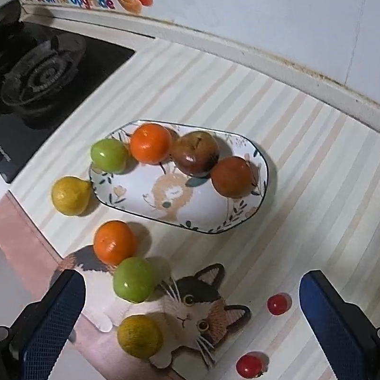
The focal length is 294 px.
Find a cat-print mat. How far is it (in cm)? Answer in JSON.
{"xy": [193, 307], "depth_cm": 36.5}
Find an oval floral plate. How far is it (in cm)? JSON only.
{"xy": [232, 220], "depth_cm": 38.8}
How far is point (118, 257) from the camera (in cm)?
37.8
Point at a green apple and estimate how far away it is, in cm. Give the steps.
Location: (135, 279)
Edge pixels: (114, 269), (155, 289)
Apparent size = √((155 - 114)² + (289 - 269)²) = 46 px
Physical size ≈ 5.7 cm
Distance = focal length · physical size / apparent size = 294 · 5.7 / 46 = 36.4 cm
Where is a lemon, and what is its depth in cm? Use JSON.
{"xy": [71, 196], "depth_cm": 41.3}
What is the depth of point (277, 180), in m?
0.416
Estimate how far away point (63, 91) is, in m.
0.597
